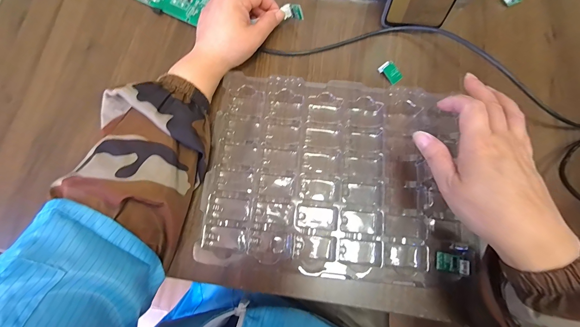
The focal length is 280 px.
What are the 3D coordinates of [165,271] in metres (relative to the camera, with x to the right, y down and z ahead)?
(-0.127, 0.110, 0.281)

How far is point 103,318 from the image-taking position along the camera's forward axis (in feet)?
0.695

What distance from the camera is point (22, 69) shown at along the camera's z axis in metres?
0.337

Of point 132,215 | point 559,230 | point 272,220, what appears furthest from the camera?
point 272,220

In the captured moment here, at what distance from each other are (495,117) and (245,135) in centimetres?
23.9

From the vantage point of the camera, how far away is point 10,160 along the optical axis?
308mm

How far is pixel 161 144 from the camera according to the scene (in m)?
0.257

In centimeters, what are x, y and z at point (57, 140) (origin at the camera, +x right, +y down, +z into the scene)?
(-26.8, -2.7, 31.7)

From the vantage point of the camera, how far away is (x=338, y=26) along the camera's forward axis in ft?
1.162

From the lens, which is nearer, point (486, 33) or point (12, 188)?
point (12, 188)

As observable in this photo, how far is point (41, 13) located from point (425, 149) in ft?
1.613

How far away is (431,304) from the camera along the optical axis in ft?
0.906

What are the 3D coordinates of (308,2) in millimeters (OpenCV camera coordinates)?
(25, -212, 363)

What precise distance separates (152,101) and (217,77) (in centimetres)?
7.8

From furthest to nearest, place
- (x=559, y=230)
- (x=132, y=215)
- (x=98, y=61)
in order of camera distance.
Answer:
(x=98, y=61)
(x=132, y=215)
(x=559, y=230)

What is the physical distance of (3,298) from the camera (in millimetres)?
174

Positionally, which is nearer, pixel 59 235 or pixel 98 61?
pixel 59 235

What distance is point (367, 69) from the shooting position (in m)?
0.342

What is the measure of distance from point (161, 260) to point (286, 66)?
0.848ft

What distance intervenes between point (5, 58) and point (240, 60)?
29.9cm

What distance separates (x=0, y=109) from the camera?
32.2cm

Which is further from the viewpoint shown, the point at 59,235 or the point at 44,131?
the point at 44,131

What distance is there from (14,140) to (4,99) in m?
0.055
